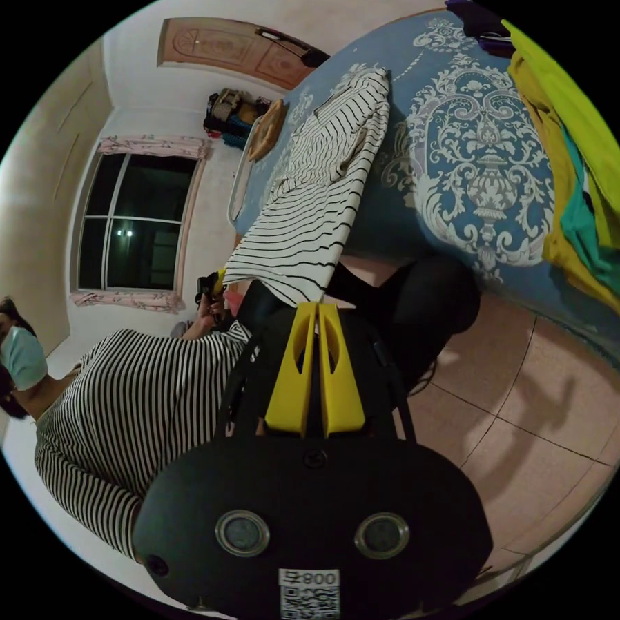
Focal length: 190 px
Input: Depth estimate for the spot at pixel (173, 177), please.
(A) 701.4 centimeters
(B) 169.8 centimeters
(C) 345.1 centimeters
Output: C
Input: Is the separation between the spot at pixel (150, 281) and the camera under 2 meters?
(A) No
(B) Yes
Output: A
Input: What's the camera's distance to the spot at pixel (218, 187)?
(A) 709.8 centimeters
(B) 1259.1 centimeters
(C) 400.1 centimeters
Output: C
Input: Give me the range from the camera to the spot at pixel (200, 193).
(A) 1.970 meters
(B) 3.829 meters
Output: B
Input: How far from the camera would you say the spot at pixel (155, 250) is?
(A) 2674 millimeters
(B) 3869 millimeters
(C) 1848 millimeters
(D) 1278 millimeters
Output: B
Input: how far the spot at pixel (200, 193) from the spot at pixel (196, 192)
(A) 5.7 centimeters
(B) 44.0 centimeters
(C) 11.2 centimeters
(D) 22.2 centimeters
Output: C
